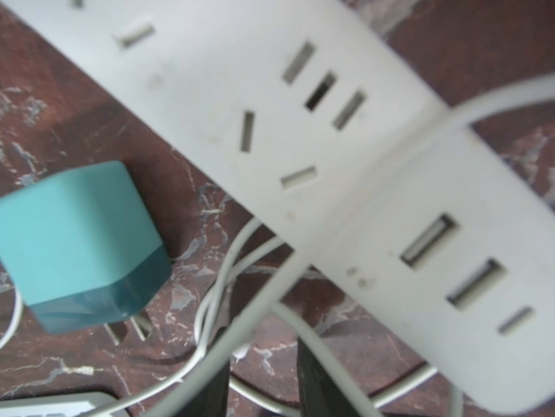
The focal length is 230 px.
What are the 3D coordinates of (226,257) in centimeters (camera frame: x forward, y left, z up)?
(8.7, 1.9, -1.7)

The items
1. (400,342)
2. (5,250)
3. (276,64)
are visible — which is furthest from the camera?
(400,342)

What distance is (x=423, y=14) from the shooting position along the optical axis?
6.3 centimetres

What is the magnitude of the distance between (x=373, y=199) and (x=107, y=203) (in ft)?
0.24

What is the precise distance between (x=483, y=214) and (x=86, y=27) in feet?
0.29

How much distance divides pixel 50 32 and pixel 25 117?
0.187 ft

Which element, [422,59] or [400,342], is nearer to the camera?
[422,59]

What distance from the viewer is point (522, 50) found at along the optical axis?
64 millimetres

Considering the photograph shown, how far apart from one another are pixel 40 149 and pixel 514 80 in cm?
15.4

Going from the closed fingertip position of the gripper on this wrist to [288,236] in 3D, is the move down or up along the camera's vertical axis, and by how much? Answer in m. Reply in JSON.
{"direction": "up", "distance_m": 0.043}

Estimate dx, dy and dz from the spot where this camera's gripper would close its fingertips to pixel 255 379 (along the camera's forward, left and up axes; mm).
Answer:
(16, 5, -26)

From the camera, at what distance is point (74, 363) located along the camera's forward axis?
12.0 centimetres

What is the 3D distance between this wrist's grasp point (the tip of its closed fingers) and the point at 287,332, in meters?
0.01

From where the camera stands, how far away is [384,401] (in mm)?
106

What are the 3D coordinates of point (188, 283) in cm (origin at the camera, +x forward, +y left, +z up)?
(9.6, 3.8, -2.9)

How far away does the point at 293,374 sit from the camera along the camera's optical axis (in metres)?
0.11

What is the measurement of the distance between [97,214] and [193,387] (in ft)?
0.17

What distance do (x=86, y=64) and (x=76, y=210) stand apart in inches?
1.40

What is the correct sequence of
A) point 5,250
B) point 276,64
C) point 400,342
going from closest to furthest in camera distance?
point 276,64
point 5,250
point 400,342

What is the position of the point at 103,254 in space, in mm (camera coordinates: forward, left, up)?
(64, 50, -12)

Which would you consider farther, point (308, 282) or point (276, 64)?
point (308, 282)

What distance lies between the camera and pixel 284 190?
5.1cm

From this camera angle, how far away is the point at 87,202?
0.06 metres

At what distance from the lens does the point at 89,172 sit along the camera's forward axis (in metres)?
0.06

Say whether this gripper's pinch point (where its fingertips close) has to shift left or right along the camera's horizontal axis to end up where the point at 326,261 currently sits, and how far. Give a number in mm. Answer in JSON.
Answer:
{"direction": "right", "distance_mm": 17}

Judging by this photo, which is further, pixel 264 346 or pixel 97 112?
pixel 264 346

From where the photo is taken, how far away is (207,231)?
88 mm
